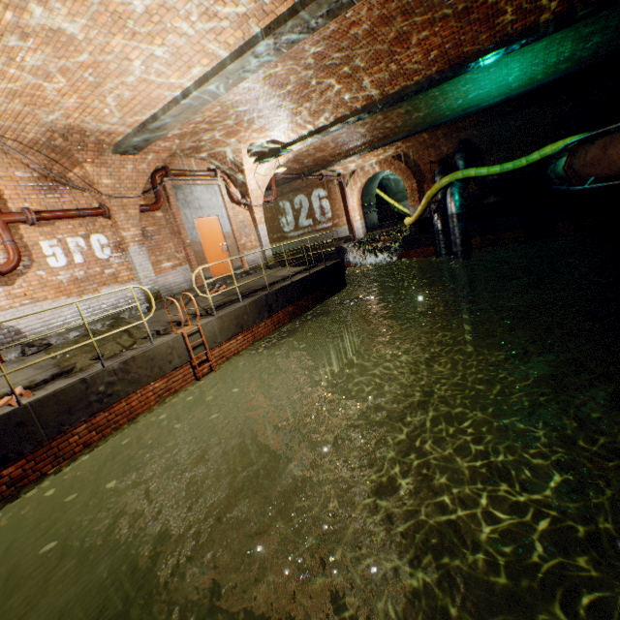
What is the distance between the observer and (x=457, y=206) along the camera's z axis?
41.0 ft

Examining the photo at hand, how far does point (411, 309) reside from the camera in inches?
706

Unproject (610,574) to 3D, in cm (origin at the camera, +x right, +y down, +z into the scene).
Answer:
(499, 439, 514)

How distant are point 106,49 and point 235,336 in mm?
6080

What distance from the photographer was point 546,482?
7133 millimetres

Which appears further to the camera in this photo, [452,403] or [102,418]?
[452,403]

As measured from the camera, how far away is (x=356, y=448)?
9453mm

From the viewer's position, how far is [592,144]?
22.4ft

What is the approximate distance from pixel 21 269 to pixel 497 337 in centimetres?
1661

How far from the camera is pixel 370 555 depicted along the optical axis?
6547mm

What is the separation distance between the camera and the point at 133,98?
223 inches

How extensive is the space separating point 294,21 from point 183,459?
826 centimetres

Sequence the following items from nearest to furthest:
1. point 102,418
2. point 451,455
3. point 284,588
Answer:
point 102,418
point 284,588
point 451,455

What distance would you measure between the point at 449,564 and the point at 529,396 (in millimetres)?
6474

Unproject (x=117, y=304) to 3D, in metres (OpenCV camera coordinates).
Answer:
(-5.05, -0.14, 8.14)

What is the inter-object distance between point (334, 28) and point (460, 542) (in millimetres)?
9891

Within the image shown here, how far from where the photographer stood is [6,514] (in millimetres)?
4566

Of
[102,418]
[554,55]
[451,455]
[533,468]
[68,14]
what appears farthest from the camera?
[554,55]

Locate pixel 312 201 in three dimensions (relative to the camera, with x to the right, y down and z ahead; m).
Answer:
(0.17, -7.44, 21.36)

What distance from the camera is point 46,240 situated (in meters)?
7.01

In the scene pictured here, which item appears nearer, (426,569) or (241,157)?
(426,569)

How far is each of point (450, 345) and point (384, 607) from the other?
11187 millimetres

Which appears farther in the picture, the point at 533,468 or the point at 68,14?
the point at 533,468
